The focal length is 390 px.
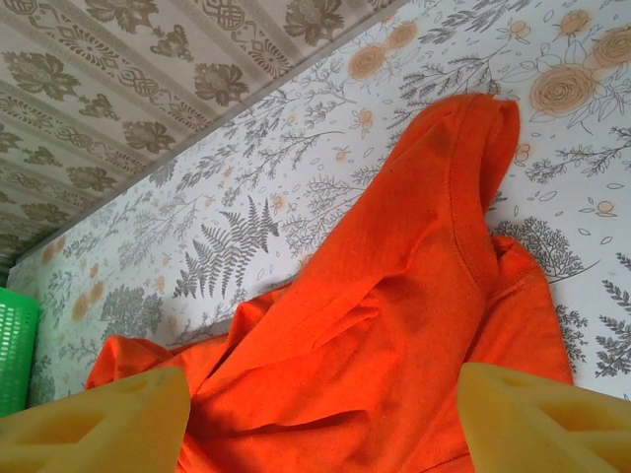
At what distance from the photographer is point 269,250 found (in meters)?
0.376

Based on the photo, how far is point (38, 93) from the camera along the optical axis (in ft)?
1.478

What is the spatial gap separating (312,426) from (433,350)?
11.8 cm

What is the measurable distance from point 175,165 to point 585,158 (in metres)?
0.457

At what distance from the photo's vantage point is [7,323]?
0.546m

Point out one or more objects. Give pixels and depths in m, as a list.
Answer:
- orange cloth (394, 296): 0.264 m

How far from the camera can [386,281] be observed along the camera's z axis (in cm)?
28.4

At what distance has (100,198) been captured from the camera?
648mm

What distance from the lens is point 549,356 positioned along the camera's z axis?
0.218 meters

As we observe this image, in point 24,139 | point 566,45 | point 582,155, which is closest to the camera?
point 582,155

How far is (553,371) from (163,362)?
0.312 metres

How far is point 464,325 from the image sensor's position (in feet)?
0.752

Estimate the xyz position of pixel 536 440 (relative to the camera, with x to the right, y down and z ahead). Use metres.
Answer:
(0.036, 0.034, 0.062)

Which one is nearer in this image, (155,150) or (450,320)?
(450,320)

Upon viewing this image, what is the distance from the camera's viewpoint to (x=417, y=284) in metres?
0.261

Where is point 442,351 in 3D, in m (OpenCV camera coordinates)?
(0.073, 0.068, 0.226)

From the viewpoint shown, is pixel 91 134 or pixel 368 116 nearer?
pixel 368 116

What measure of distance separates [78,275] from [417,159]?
1.758 feet
